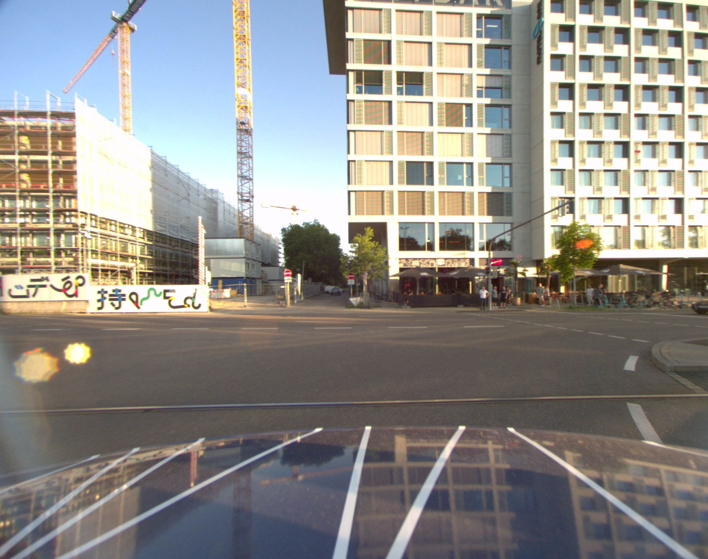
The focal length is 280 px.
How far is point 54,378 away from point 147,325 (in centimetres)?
1024

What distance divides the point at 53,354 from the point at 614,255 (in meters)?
39.2

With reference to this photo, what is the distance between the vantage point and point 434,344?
8.00 meters

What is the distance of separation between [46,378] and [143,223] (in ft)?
138

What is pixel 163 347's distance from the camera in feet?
28.1

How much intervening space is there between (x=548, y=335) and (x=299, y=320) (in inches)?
459

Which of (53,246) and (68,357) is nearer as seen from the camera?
(68,357)

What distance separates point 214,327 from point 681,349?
15814 millimetres

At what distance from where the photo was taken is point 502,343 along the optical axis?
7925 mm

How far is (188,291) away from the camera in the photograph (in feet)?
70.3

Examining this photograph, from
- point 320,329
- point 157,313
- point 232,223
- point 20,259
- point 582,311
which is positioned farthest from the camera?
point 232,223

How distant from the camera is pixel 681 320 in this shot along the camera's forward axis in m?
12.4

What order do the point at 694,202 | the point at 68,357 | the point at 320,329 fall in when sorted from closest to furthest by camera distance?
1. the point at 68,357
2. the point at 320,329
3. the point at 694,202

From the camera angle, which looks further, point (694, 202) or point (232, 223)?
point (232, 223)

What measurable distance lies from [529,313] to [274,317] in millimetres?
16840

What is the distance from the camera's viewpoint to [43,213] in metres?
32.3

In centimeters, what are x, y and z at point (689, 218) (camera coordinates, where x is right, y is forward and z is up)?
(3448, 2676, 630)

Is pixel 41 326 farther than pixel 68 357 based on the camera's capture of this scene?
Yes

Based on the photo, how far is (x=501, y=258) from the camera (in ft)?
93.3

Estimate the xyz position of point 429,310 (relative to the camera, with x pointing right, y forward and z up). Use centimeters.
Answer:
(574, 2059, -237)

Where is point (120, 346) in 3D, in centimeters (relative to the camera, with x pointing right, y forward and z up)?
(-716, 890, -207)

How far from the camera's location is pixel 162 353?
768cm

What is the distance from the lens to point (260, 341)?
9187 millimetres
